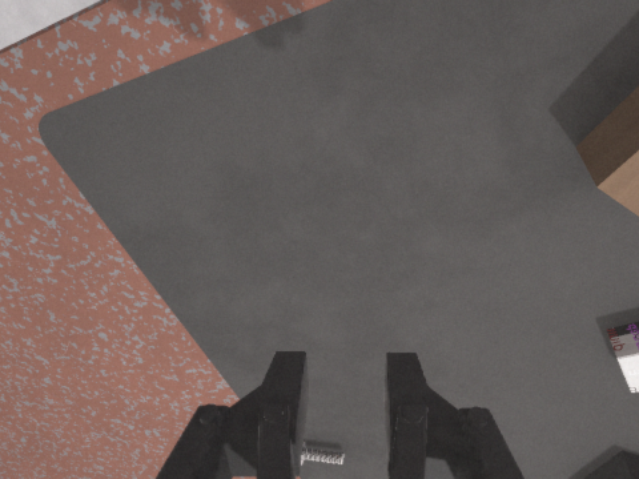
Question: I'd like the distance from the camera to the bolt located at x=321, y=455. (Unit: cm) Use a full sentence.
Answer: The photo places the bolt located at x=321, y=455 at a depth of 40.4 cm.

Question: Depth estimate for the spot at pixel x=535, y=19, please. (Unit: cm) Use a full sentence.
Answer: The spot at pixel x=535, y=19 lies at roughly 18.3 cm from the camera.

Question: What is the depth value of the spot at pixel x=562, y=39, in cm? Use a full sentence.
Answer: The estimated depth of the spot at pixel x=562, y=39 from the camera is 18.5 cm.

Question: Which is further into the scene, the spot at pixel x=236, y=145 or the spot at pixel x=88, y=369? Use a full sentence.
Answer: Of the two, the spot at pixel x=236, y=145 and the spot at pixel x=88, y=369, the farther is the spot at pixel x=88, y=369.

Question: Of the spot at pixel x=638, y=147 and the spot at pixel x=89, y=20, which sits deeper in the scene? Use a full sentence.
Answer: Comparing the spot at pixel x=89, y=20 and the spot at pixel x=638, y=147, the more distant object is the spot at pixel x=89, y=20.

Question: How far does the camera sit from the spot at pixel x=207, y=234, in cm? Use a full sentence.
Answer: In camera coordinates, the spot at pixel x=207, y=234 has a depth of 29.6 cm.

